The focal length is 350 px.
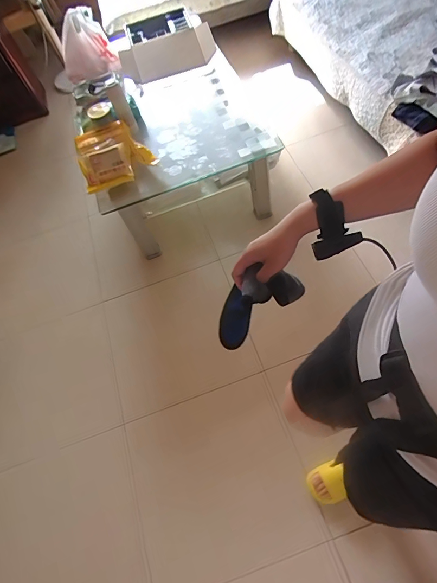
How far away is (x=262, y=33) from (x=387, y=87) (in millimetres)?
1236

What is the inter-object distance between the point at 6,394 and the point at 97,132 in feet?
3.77

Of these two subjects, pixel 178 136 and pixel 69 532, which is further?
pixel 178 136

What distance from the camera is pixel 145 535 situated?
47.65 inches

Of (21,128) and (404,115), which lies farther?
(21,128)

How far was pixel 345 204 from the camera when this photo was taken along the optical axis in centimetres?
47.9

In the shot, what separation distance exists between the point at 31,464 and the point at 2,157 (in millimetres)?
1758

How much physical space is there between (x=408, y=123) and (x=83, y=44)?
149.4 centimetres

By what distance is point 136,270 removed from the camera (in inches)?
70.86

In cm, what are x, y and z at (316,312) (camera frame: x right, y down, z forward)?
(33.8, 7.1, 120.2)

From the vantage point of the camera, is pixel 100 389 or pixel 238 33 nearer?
pixel 100 389

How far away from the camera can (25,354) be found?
1.62 m

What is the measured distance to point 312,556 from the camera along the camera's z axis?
107.0 centimetres

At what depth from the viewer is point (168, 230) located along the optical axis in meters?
1.67

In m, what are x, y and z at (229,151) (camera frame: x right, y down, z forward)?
(0.049, -0.572, 1.461)

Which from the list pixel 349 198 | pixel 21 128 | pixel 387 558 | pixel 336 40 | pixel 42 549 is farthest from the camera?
pixel 21 128

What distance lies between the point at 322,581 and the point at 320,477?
0.914 ft

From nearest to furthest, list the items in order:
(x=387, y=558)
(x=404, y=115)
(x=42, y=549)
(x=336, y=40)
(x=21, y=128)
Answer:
1. (x=387, y=558)
2. (x=42, y=549)
3. (x=404, y=115)
4. (x=336, y=40)
5. (x=21, y=128)

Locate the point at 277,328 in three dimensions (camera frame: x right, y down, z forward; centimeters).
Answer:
(20.8, 12.8, 121.7)

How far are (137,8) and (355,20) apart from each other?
134.5 cm

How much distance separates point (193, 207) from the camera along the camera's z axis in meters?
1.64

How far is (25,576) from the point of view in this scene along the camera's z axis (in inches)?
47.13

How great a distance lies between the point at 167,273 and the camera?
1.70 meters
